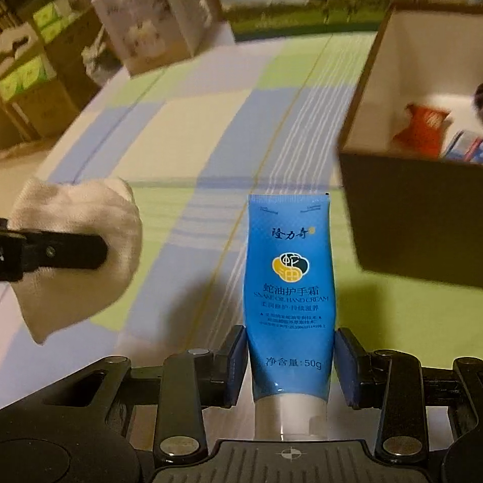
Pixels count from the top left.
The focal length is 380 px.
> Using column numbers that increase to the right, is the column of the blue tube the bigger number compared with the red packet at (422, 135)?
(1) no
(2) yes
(1) no
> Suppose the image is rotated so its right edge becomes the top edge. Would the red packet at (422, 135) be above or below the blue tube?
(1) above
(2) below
(1) above
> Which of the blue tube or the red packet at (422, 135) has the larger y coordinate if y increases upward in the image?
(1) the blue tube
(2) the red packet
(2) the red packet
